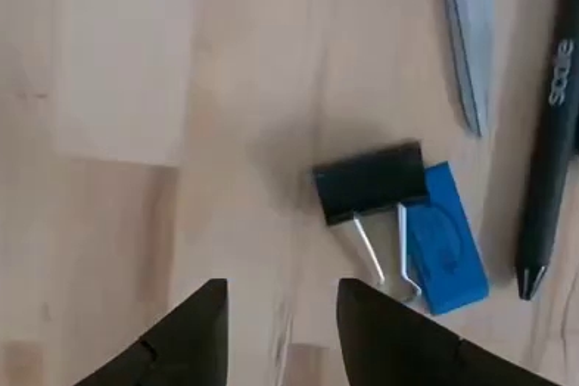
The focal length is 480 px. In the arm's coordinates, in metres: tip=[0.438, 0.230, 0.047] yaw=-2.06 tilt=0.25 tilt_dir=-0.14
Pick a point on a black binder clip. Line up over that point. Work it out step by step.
Black binder clip: pixel (372, 181)
Going straight down, the gripper lands at: (289, 251)
Gap right in the image ~ 0.024 m
Gap up in the image ~ 0.024 m
Image right, in the arm's axes = (cos(yaw), sin(yaw)) = (cos(-2.06), sin(-2.06)) = (-0.470, -0.883)
Image up, in the arm's axes = (-sin(yaw), cos(yaw)) = (0.883, -0.470)
Move = gap right * image right + gap up * image up = 0.024 * (-0.470, -0.883) + 0.024 * (0.883, -0.470) = (0.010, -0.032) m
New position = tip + move = (0.438, 0.230) + (0.010, -0.032) = (0.448, 0.198) m
Length of the move = sqrt(0.010**2 + (-0.032)**2) = 0.034 m
Lined up already (within 0.02 m)? 0.034 >= 0.02, so no
